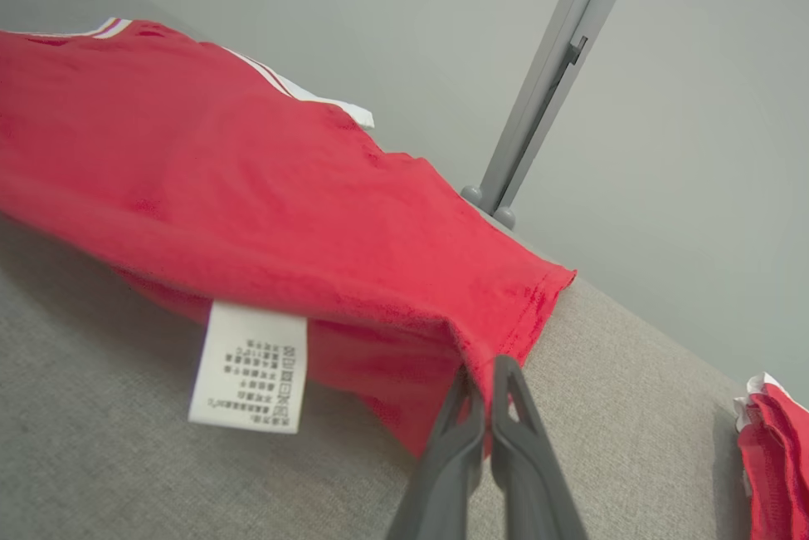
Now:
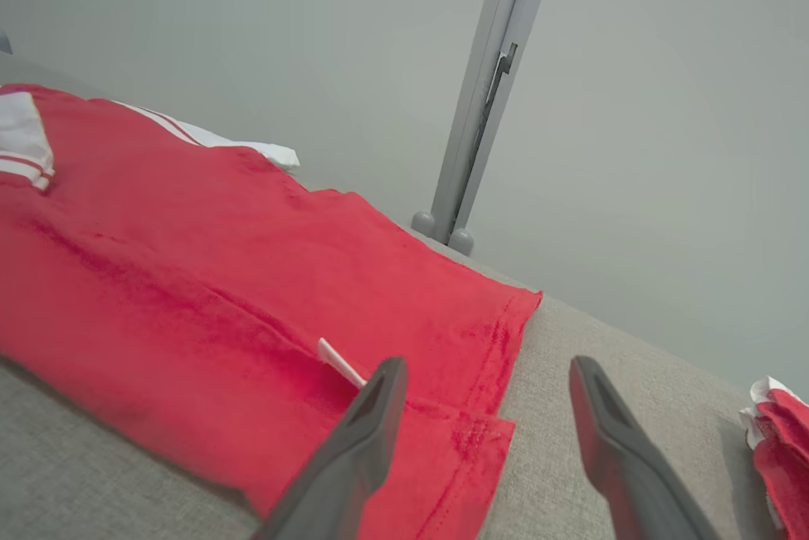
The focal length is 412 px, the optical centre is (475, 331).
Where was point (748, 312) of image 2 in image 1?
[768, 327]
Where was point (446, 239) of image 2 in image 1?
[491, 214]
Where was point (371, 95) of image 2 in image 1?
[440, 68]
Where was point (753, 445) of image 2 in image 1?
[740, 428]
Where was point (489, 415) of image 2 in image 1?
[520, 359]
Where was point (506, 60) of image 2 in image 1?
[575, 50]
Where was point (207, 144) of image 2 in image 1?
[300, 98]
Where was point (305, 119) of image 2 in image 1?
[375, 82]
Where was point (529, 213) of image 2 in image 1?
[573, 201]
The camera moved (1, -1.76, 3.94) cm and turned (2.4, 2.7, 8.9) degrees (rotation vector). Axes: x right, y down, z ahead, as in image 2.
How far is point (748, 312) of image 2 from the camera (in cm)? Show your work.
In image 1: (768, 327)
Lens distortion: small
Corrected for the turn = (768, 327) rotated by (-2.4, -2.7, -8.9) degrees = (737, 302)
Disparity in x = 737 − 748 = -11 px
Pixels from centre = 737 − 475 = 262 px
Depth = (focal length × move right − pixels from centre × move ahead) / disparity = (412 × 1 − 262 × 3.94) / (-11) = (412 − 1032.28) / (-11) = -620.28 / (-11) = 56.4 cm
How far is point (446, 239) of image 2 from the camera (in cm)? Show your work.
In image 1: (491, 214)
Lens distortion: small
Corrected for the turn = (491, 214) rotated by (-2.4, -2.7, -8.9) degrees = (455, 233)
Disparity in x = 455 − 446 = 9 px, too small to triangulate
Estimated depth ≈ 69.1 cm
